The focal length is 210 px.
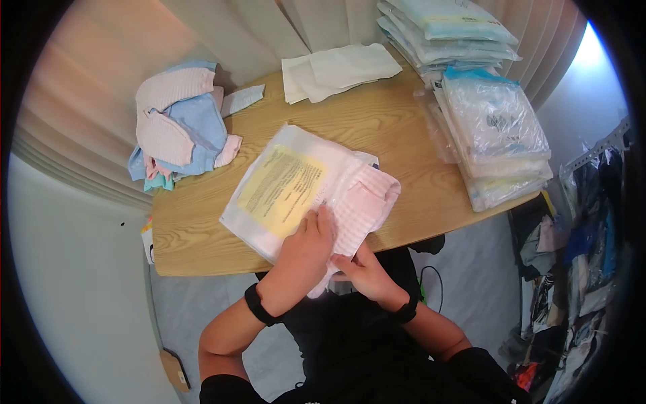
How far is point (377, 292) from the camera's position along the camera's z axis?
285 millimetres

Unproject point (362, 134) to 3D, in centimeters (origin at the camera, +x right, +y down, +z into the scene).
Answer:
(8.2, -13.6, 44.7)

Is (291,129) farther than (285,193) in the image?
Yes

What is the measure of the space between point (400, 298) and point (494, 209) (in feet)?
0.943

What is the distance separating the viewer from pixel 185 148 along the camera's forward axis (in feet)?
1.444

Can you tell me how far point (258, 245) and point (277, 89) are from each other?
44.7 cm

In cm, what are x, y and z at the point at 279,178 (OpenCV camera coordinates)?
(-9.9, -3.4, 43.0)

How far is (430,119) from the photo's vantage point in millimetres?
408

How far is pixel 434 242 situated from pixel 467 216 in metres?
0.182

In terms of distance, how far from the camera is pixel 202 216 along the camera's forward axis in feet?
1.572

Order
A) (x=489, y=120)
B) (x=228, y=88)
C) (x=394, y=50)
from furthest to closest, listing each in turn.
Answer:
(x=228, y=88)
(x=394, y=50)
(x=489, y=120)

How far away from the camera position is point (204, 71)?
0.453 meters

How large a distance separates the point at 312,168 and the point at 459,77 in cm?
42.9

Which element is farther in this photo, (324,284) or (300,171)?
(300,171)

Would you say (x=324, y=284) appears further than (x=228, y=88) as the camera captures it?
No

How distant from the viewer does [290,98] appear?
496mm

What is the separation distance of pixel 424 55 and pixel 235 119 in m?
0.541

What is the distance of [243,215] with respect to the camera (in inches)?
16.57

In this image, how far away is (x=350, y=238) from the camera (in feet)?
1.107

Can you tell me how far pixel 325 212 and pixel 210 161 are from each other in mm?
365

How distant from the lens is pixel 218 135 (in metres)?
0.497

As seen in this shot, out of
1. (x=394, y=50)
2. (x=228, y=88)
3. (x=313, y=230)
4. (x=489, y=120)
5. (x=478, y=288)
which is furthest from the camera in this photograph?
(x=478, y=288)

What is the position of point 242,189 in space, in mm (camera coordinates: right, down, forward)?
(-188, -12, 440)
